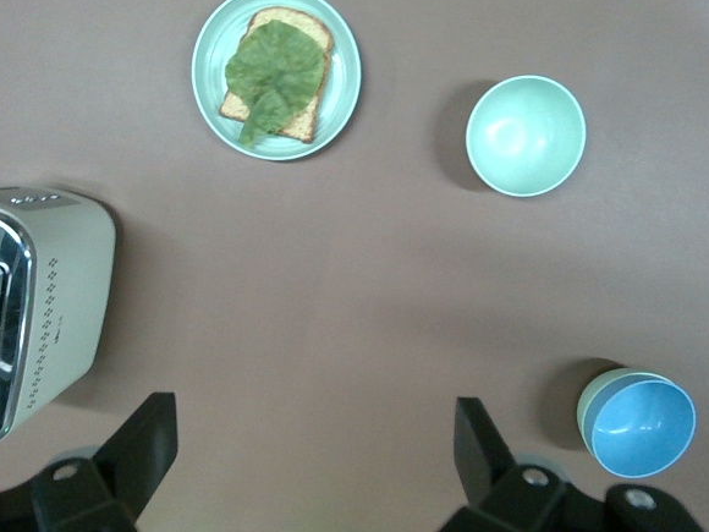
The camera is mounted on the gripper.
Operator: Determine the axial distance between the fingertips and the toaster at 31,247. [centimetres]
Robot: around 28.3 cm
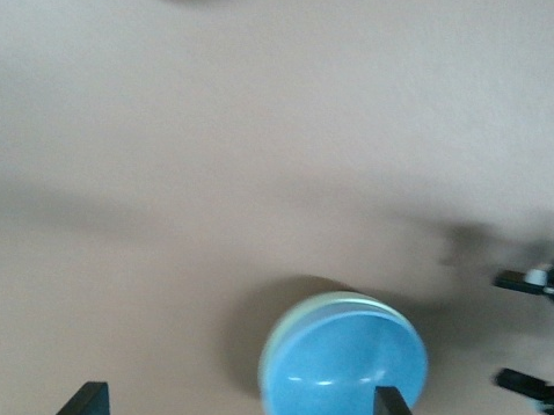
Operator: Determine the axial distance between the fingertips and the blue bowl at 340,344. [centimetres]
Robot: around 23.1 cm
